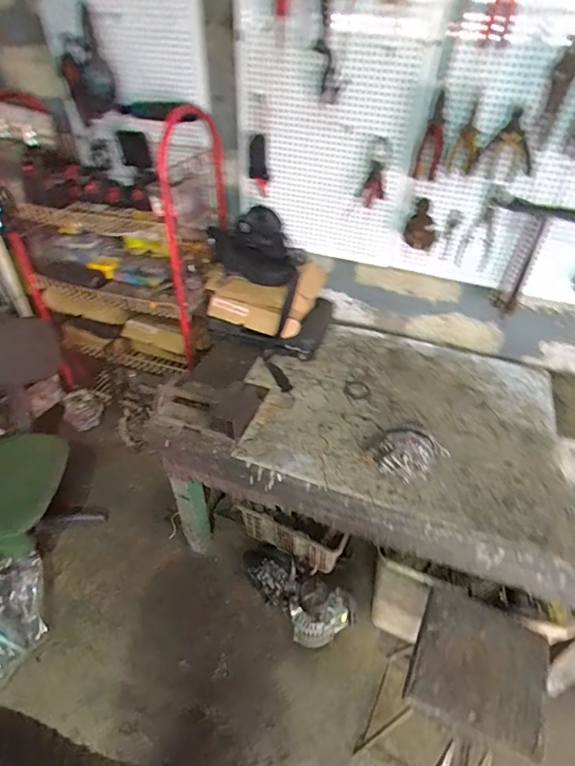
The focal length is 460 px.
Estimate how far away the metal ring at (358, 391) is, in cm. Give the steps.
Edges: (343, 390), (370, 390)
Real span ≈ 8.0 cm
Span in the image = 370 - 343 = 27 px
Depth = focal length * real span / span in the image = 460 * 8.0 / 27 = 136.3 cm
